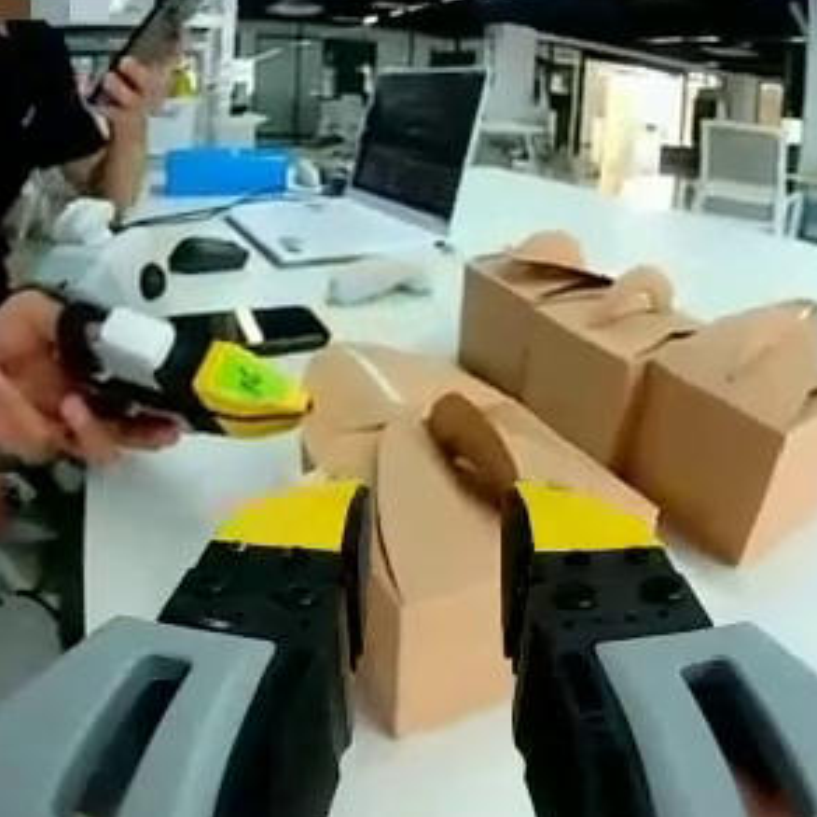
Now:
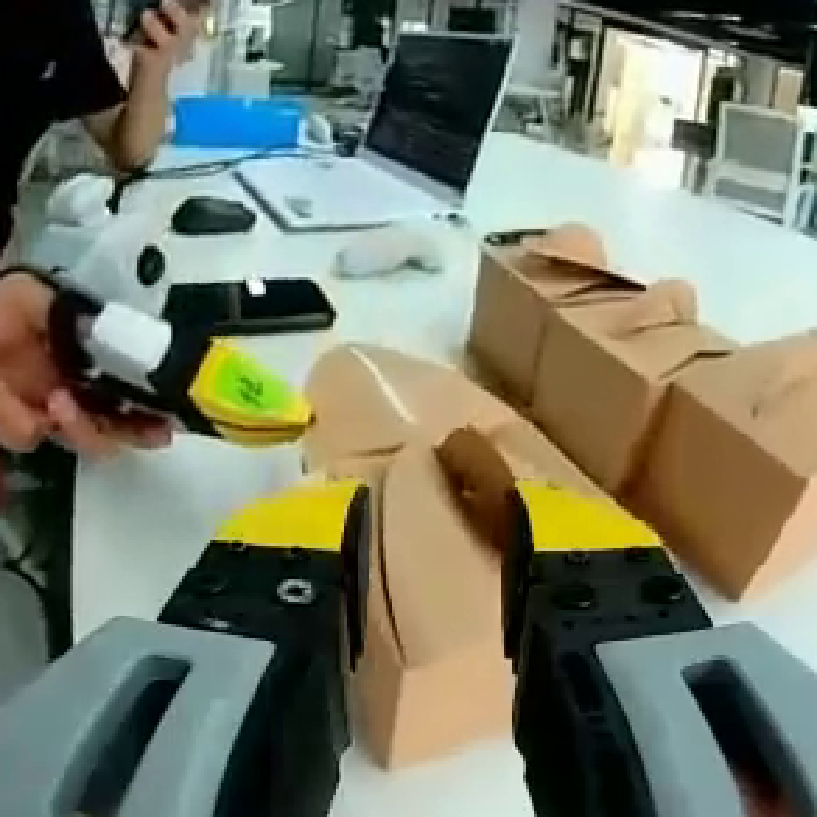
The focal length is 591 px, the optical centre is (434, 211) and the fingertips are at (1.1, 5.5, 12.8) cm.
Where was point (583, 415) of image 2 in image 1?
[571, 405]
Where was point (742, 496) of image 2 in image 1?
[727, 461]
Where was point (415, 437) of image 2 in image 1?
[406, 414]
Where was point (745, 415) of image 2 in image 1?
[721, 382]
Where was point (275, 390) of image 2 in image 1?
[273, 380]
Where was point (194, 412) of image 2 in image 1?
[198, 407]
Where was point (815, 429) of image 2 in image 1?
[789, 389]
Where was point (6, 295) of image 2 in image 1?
[17, 309]
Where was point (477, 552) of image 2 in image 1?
[472, 511]
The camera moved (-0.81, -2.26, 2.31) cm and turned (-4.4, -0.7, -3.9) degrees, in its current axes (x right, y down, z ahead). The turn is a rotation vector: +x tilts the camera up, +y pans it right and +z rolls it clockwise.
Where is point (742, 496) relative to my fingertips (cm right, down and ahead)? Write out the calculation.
In image 1: (727, 461)
Lens distortion: too large to triangulate
Depth: about 22.6 cm
Right of the camera: about 14.5 cm
Down from the camera: about 13.4 cm
Offset = (right, down, depth) - fingertips = (14.5, 13.4, 22.6) - (1.1, 5.5, 12.8) = (13.4, 7.9, 9.8) cm
Would the fingertips close on that exact spot? no
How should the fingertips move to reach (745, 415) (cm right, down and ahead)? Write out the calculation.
In image 1: (721, 382)
Lens distortion: too large to triangulate
Depth: about 24.0 cm
Right of the camera: about 14.8 cm
Down from the camera: about 9.7 cm
Offset = (right, down, depth) - fingertips = (14.8, 9.7, 24.0) - (1.1, 5.5, 12.8) = (13.7, 4.2, 11.2) cm
Would the fingertips close on that exact spot? no
